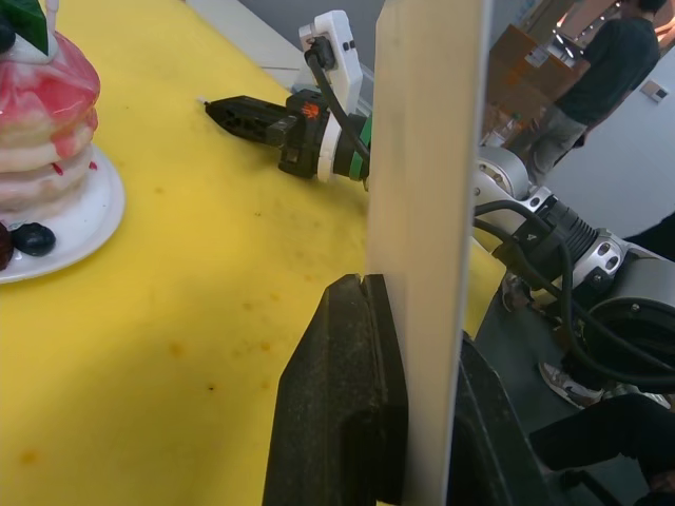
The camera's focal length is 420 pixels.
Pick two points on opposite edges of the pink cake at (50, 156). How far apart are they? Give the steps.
Actual span ≈ 6.1 cm
Endpoints: (50, 61), (50, 216)
Span in the image = 216 − 61 = 155 px
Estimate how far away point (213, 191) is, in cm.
26.6
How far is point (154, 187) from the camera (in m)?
0.240
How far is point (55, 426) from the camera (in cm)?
13.3
